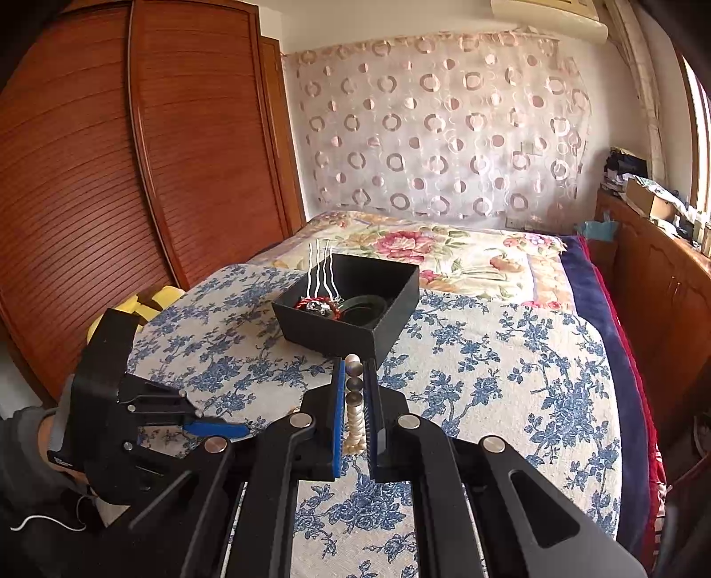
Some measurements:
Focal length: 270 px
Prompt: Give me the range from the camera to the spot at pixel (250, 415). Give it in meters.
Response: 0.239 meters.

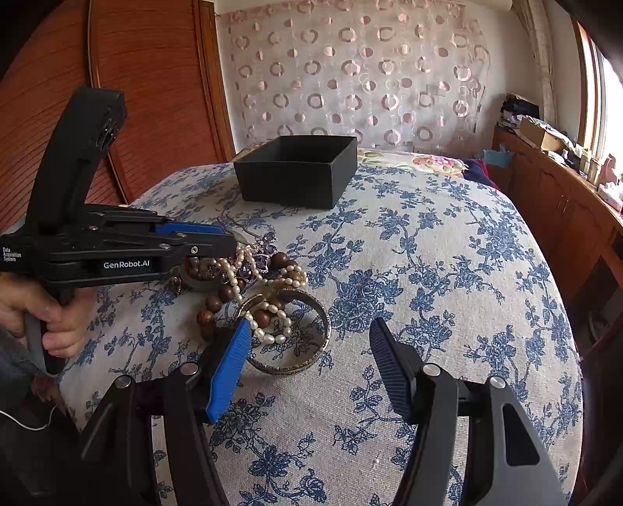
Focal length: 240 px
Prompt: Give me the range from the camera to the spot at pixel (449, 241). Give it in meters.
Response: 0.211 meters.

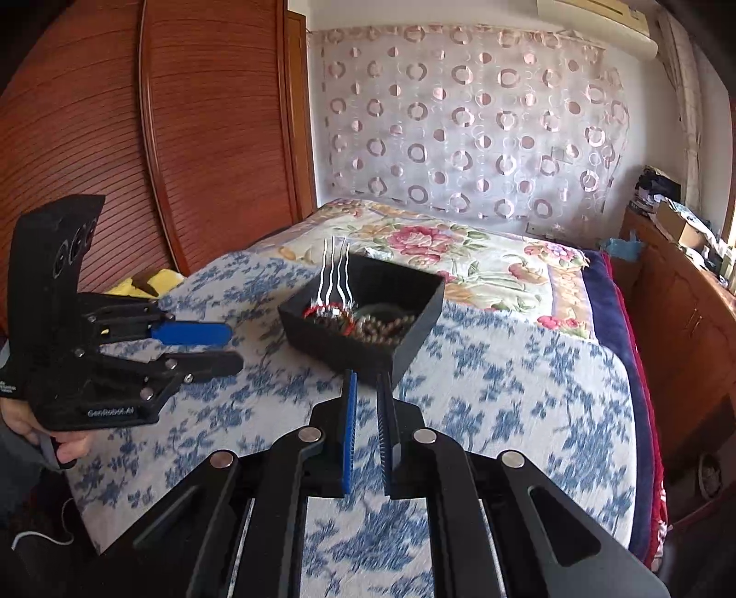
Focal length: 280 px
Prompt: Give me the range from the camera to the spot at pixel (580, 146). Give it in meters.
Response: 1.218 meters.

